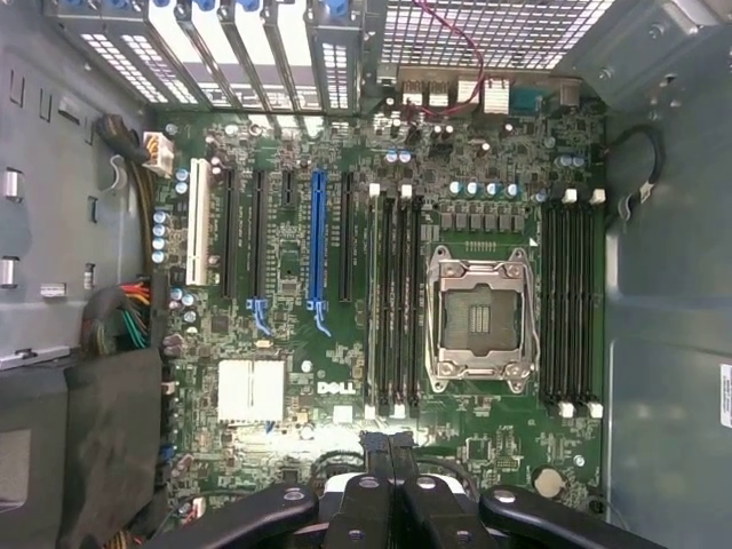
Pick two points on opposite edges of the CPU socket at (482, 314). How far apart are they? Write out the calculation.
Real span ≈ 8.4 cm
Endpoints: (481, 378), (483, 260)
Apparent span = sqrt((483 - 481)^2 + (378 - 260)^2) = 118 px
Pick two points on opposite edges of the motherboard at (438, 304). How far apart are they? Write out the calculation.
Real span ≈ 30.9 cm
Endpoints: (168, 304), (602, 304)
Apparent span = 602 - 168 = 434 px
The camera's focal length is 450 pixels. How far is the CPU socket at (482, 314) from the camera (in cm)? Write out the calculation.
Distance = focal length * real span / apparent span = 450 * 8.4 / 118 = 32.0 cm
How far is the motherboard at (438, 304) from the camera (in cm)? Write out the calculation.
Distance = focal length * real span / apparent span = 450 * 30.9 / 434 = 32.0 cm
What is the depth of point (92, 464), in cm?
21.9
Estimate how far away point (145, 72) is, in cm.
26.5
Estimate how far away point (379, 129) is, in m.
0.326
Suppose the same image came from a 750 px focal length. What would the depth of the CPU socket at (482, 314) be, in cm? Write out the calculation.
Distance = focal length * real span / apparent span = 750 * 8.4 / 118 = 53.4 cm
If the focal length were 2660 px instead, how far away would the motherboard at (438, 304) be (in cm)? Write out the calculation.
Distance = focal length * real span / apparent span = 2660 * 30.9 / 434 = 189.4 cm
